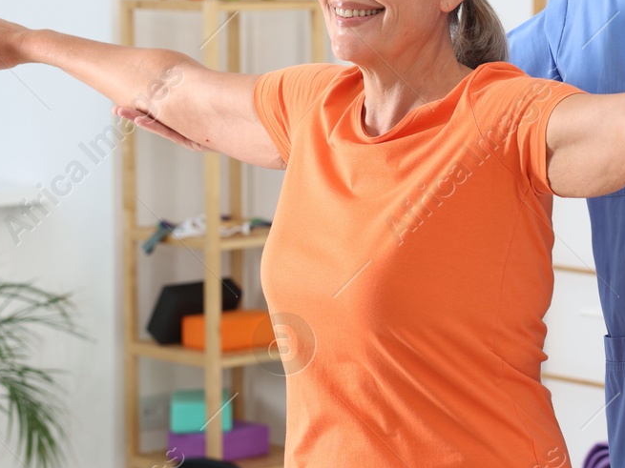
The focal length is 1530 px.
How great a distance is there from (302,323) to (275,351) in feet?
8.43

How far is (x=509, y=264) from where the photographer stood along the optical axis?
144cm

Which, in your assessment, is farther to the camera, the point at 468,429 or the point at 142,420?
the point at 142,420

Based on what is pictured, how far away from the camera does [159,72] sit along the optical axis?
6.20 feet

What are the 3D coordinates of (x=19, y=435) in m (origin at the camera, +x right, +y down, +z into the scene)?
(-0.75, 0.52, 4.09)

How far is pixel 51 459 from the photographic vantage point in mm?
4184

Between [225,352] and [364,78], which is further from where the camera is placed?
[225,352]

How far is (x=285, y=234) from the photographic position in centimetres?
154

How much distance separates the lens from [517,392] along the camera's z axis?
57.7 inches

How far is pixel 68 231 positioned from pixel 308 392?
2.79 meters

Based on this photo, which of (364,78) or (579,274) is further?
(579,274)

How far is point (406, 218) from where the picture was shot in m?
1.43

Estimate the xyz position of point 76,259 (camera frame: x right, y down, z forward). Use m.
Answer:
(-0.63, 0.07, 4.21)

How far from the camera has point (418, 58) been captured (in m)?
1.57

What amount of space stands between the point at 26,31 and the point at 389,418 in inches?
33.0

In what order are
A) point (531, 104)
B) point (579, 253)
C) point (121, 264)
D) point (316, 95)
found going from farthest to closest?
point (121, 264) → point (579, 253) → point (316, 95) → point (531, 104)

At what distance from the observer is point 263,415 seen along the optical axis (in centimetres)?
431

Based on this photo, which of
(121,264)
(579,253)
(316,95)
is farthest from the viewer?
(121,264)

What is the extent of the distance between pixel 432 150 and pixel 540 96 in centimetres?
12

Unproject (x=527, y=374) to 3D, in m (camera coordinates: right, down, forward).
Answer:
(0.21, 0.14, 1.49)

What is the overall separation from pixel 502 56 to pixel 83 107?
8.56 ft

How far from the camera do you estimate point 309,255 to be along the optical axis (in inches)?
59.2

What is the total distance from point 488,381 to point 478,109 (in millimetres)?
259
